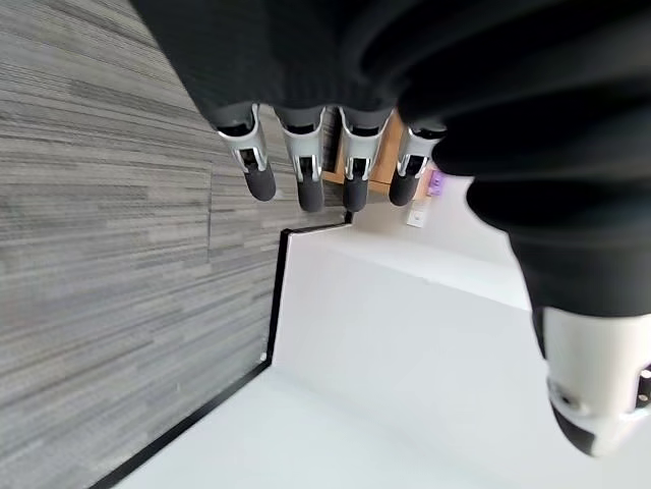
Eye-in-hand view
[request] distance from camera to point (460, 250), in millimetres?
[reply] 1328
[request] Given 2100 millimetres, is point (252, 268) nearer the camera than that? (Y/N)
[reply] Y
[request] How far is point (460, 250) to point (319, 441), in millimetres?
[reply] 906
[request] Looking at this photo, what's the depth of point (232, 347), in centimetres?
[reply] 111.3
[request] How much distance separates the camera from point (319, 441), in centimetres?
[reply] 104.9
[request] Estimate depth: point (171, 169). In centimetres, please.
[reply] 71.0
